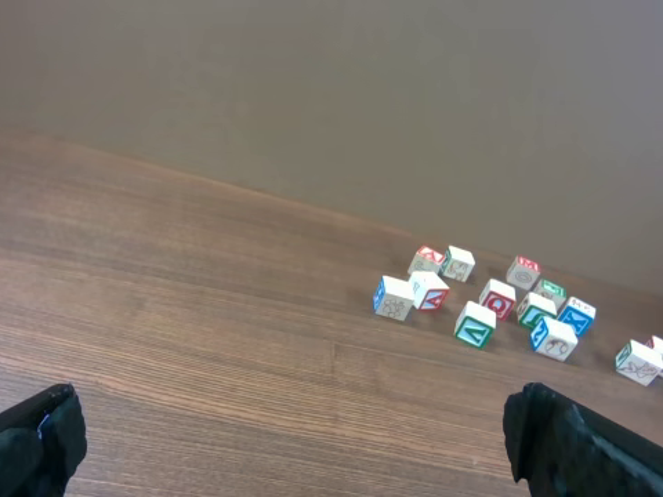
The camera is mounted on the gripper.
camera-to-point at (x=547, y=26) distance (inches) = 21.0
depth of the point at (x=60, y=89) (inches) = 21.4
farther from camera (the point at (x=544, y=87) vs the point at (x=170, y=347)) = point at (x=544, y=87)
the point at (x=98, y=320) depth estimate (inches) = 12.9
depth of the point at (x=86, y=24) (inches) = 20.1
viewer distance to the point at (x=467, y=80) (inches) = 22.1
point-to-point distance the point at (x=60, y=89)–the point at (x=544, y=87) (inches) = 23.9
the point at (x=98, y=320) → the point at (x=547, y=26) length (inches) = 22.3
